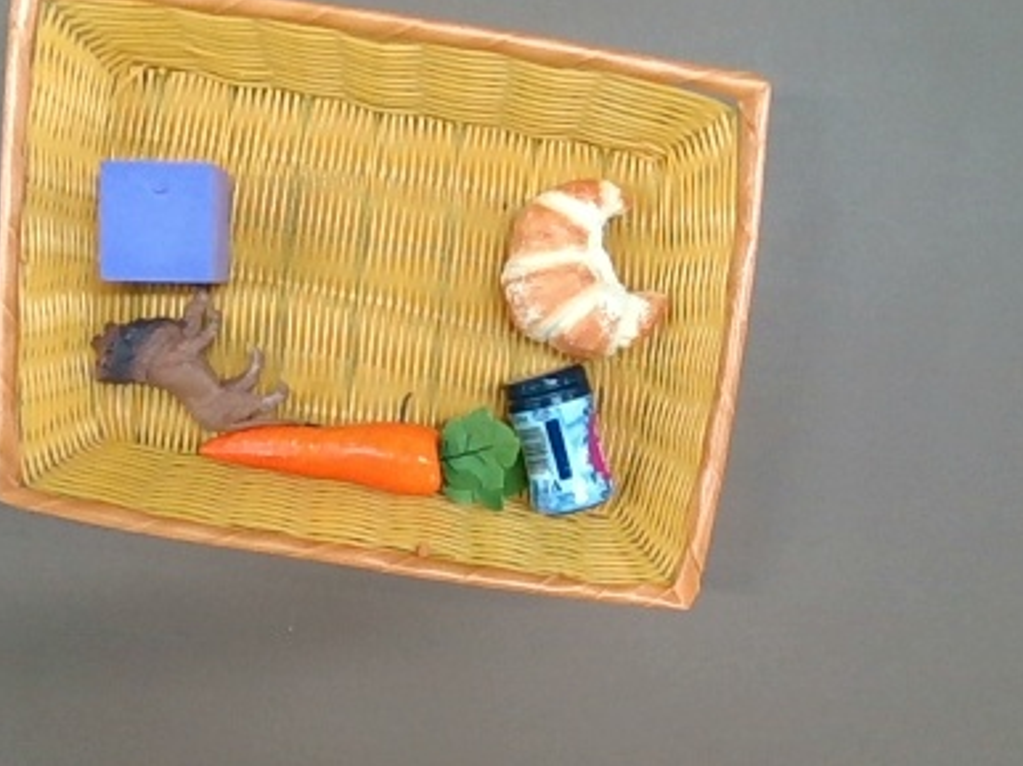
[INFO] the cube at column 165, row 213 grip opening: 67 mm.
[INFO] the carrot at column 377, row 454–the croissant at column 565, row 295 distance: 138 mm.
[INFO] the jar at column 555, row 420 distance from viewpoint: 566 mm.
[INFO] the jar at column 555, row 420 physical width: 41 mm.
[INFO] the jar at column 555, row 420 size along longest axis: 77 mm.
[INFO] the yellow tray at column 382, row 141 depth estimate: 587 mm.
